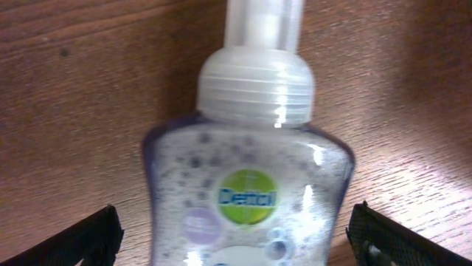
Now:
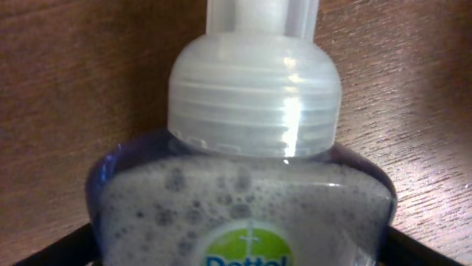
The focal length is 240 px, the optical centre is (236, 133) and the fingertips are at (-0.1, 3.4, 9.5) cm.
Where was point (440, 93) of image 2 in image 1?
[400, 92]
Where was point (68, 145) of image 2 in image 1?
[116, 129]
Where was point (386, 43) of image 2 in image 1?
[356, 54]
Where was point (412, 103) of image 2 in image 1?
[379, 100]
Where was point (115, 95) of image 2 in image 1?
[154, 91]
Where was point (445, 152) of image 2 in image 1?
[408, 139]
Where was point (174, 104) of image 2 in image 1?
[203, 91]
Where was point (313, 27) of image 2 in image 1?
[295, 44]
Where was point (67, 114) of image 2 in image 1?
[117, 106]
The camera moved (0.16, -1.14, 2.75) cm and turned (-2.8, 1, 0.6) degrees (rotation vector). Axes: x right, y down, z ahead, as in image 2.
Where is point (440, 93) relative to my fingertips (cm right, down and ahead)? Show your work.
In image 1: (400, 92)
Lens distortion: small
With the camera's turn undone = (400, 92) rotated by (2.8, -1, -0.6) degrees = (395, 79)
Disparity in x = 395 − 440 = -45 px
Pixels from centre = 395 − 236 = 159 px
Depth = (focal length × move right − pixels from centre × move ahead) / disparity = (240 × 0.16 − 159 × 2.75) / (-45) = (38.4 − 437.25) / (-45) = -398.85 / (-45) = 8.9 cm
Right of the camera ≈ 7.7 cm
Down from the camera ≈ -1.5 cm
Offset = (right, down, depth) − fingertips = (7.7, -1.5, 8.9) − (-0.1, 3.4, 9.5) = (7.8, -4.9, -0.6) cm
Between the fingers? no
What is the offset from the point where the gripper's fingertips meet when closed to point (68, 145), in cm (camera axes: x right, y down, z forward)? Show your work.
In image 1: (116, 129)
Lens distortion: small
With the camera's turn undone = (116, 129) rotated by (2.8, -1, -0.6) degrees = (110, 118)
Disparity in x = 110 − 68 = 42 px
Pixels from centre = 110 − 236 = -126 px
Depth = (focal length × move right − pixels from centre × move ahead) / disparity = (240 × 0.16 − (-126) × 2.75) / 42 = (38.4 − (-346.5)) / 42 = 384.9 / 42 = 9.2 cm
Right of the camera = (x − centre x) × depth / focal length = (68 − 236) × 9.2 / 240 = -6.4 cm
Down from the camera = (y − centre y) × depth / focal length = (145 − 133) × 9.2 / 240 = 0.5 cm
Offset = (right, down, depth) − fingertips = (-6.4, 0.5, 9.2) − (-0.1, 3.4, 9.5) = (-6.3, -2.9, -0.3) cm
Between the fingers? no
